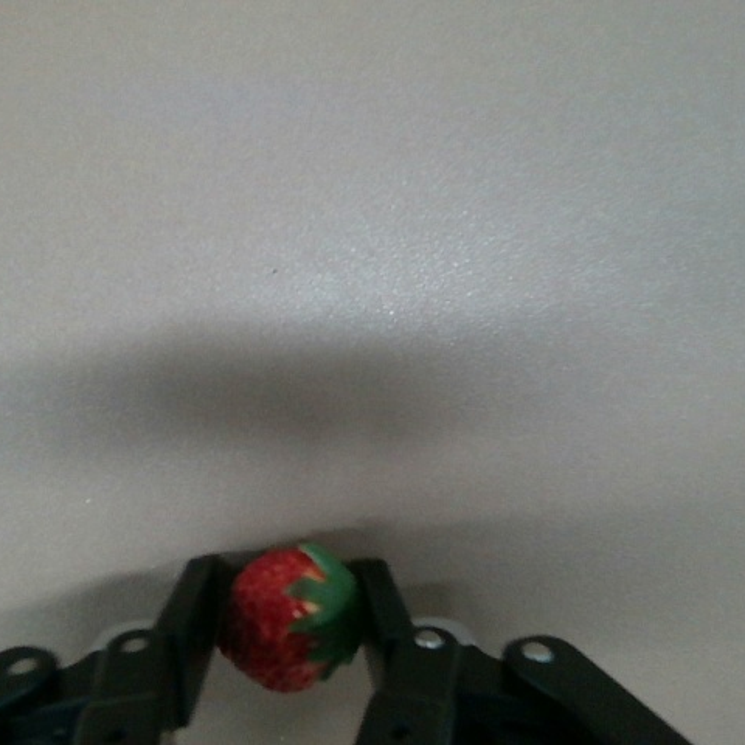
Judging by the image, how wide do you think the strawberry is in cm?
About 3.2 centimetres.
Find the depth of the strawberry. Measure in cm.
Roughly 13.0 centimetres.
